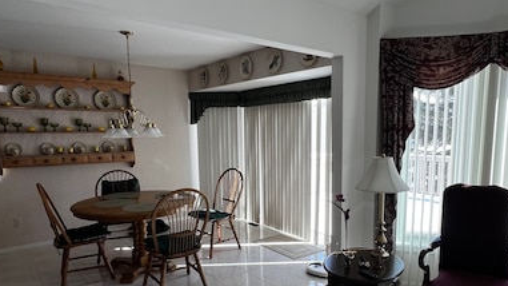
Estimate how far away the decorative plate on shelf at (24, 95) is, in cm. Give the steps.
Endpoints: (10, 95), (39, 95)
Physical size ≈ 35.5 cm
Size in the image = 39 - 10 = 29 px
Focal length ≈ 360 px
Distance = focal length · physical size / size in the image = 360 · 35.5 / 29 = 440.7 cm
